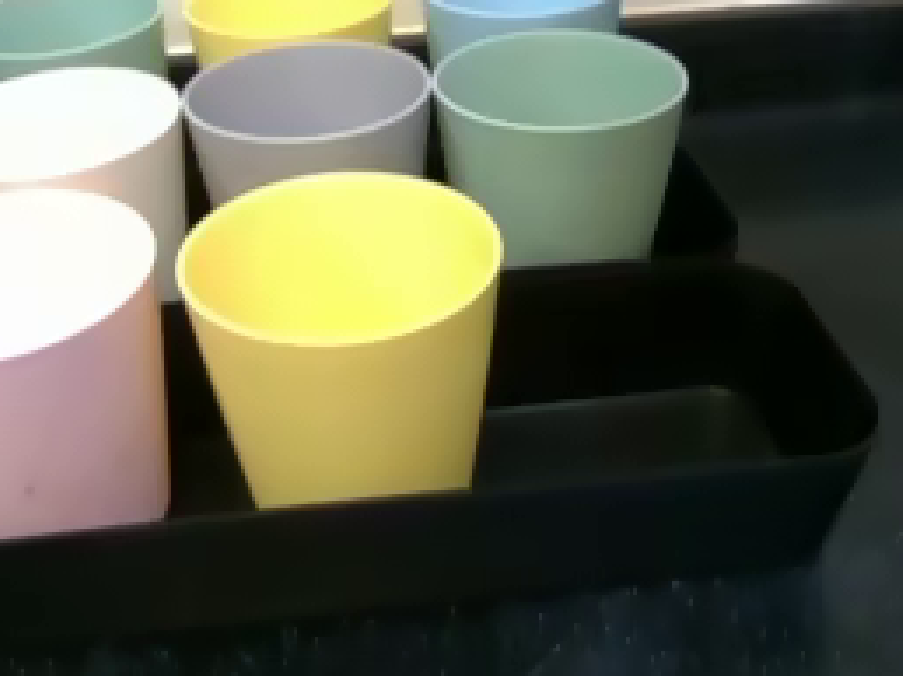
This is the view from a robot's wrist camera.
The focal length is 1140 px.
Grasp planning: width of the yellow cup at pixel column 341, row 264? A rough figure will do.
6 cm
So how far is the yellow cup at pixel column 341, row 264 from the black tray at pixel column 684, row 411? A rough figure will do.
12 cm
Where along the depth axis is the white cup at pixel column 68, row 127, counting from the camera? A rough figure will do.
36 cm
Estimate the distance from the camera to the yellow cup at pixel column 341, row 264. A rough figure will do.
30 cm
